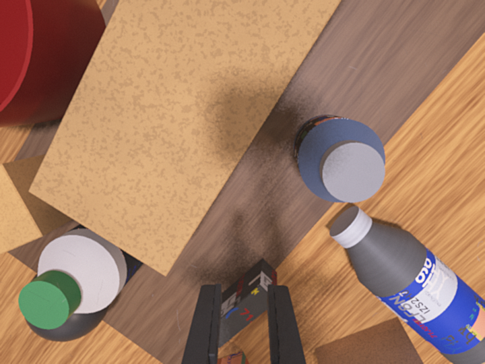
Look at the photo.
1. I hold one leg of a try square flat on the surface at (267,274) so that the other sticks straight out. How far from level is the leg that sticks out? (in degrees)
0
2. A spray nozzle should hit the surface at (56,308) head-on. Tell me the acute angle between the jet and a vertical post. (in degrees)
0
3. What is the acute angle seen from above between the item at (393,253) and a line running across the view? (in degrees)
41
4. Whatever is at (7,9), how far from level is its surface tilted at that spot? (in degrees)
0
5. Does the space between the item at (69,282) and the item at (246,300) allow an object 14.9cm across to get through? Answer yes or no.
No.
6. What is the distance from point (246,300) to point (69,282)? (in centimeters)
12.4
